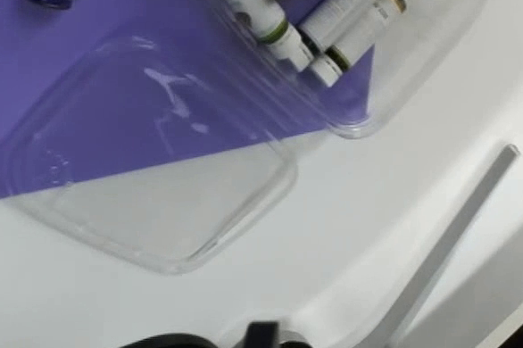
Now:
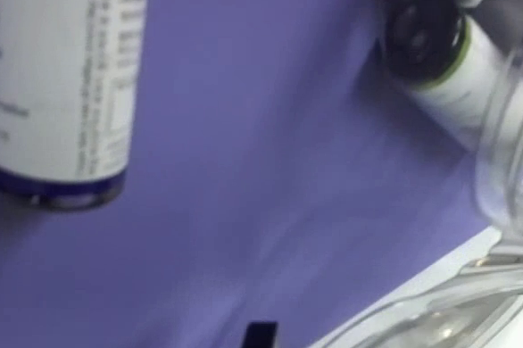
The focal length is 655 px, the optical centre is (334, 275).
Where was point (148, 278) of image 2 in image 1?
[94, 70]
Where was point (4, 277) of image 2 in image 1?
[31, 43]
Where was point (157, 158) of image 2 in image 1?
[98, 11]
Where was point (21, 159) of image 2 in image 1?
out of view
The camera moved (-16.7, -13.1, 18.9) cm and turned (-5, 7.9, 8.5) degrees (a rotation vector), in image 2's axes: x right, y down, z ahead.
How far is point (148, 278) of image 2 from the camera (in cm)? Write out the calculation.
In image 1: (94, 70)
Lens distortion: small
Without the rotation = (94, 70) rotated by (5, -7.9, -8.5) degrees = (-60, 38)
Shift in y = 38 - 278 = -240 px
Pixels from centre = 38 - 275 = -237 px
Depth = (focal length · move down - pixels from centre · move ahead) / shift = (655 · (-13.1) - (-237) · 18.9) / (-240) = (-8580.5 - (-4479.3)) / (-240) = -4101.2 / (-240) = 17.1 cm
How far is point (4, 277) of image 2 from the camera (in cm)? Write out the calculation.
In image 1: (31, 43)
Lens distortion: small
Without the rotation = (31, 43) rotated by (5, -7.9, -8.5) degrees = (-141, 15)
Shift in y = 15 - 277 = -262 px
Pixels from centre = 15 - 275 = -260 px
Depth = (focal length · move down - pixels from centre · move ahead) / shift = (655 · (-13.1) - (-260) · 18.9) / (-262) = (-8580.5 - (-4914)) / (-262) = -3666.5 / (-262) = 14.0 cm
